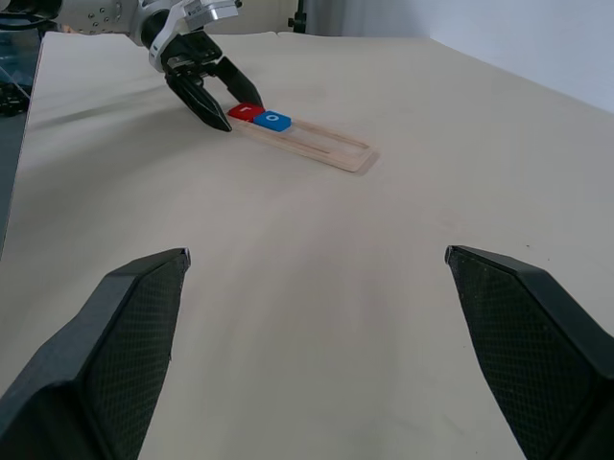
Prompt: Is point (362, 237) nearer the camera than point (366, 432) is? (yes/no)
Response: no

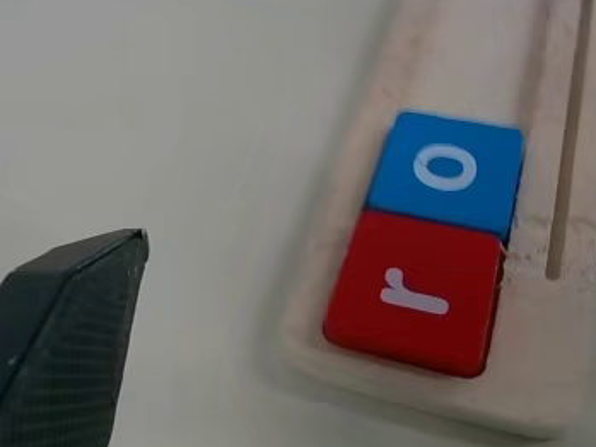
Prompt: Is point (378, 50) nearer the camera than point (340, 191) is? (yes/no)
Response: no

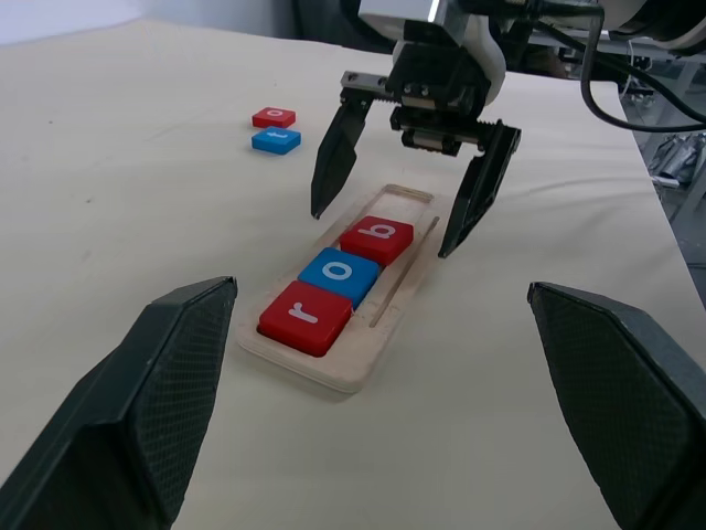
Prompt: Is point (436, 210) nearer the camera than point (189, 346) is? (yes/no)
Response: no

